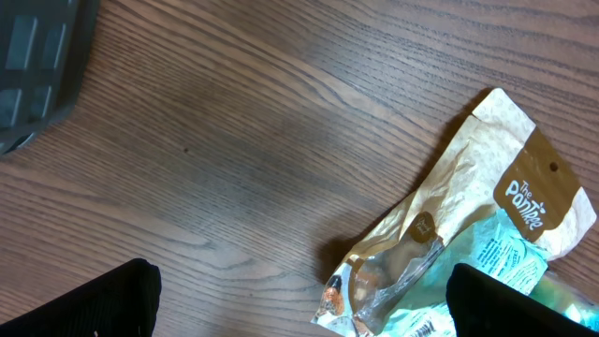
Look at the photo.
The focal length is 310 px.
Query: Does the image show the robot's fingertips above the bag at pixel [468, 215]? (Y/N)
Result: N.
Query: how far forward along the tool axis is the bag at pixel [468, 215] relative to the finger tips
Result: 4.0in.
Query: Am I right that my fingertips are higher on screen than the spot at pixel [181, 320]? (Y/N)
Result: Y.
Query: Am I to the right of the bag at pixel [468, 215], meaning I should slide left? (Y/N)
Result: N.
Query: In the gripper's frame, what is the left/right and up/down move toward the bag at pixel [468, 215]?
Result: Right by 4.6in, down by 1.9in.
